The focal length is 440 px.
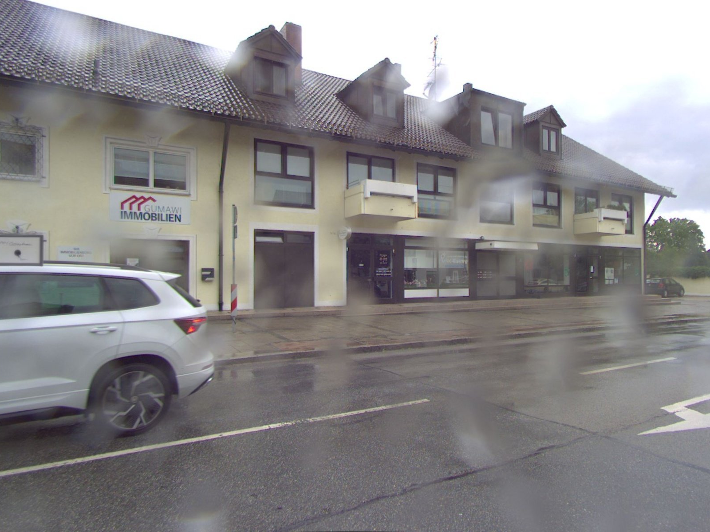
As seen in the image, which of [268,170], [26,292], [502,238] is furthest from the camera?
[502,238]

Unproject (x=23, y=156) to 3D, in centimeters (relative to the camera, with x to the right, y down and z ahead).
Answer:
(-910, -288, 1197)

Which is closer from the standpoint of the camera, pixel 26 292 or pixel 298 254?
pixel 26 292

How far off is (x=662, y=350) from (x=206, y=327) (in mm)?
8597

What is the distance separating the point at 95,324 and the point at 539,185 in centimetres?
2217

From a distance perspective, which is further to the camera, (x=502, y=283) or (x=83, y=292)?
(x=502, y=283)

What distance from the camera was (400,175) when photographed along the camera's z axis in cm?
1752

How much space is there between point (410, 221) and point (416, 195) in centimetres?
132

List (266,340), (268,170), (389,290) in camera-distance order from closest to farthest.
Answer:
(266,340) → (268,170) → (389,290)

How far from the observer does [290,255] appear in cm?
1526

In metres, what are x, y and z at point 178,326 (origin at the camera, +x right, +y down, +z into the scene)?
(-1.76, 0.59, 4.34)

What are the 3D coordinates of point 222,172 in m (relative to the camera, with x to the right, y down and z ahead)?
(-4.24, -2.90, 14.06)

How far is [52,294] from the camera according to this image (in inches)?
153

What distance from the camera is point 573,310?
16848 mm

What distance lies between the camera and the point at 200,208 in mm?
13727

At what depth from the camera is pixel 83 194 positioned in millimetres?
12152

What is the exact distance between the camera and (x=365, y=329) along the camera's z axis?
11.2m

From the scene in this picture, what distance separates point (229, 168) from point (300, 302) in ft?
16.2

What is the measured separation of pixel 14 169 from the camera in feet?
38.1

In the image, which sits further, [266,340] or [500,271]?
[500,271]

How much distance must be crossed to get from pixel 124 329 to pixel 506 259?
19514mm

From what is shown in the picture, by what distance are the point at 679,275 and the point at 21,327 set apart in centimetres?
4245

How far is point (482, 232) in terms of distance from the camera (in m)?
19.7
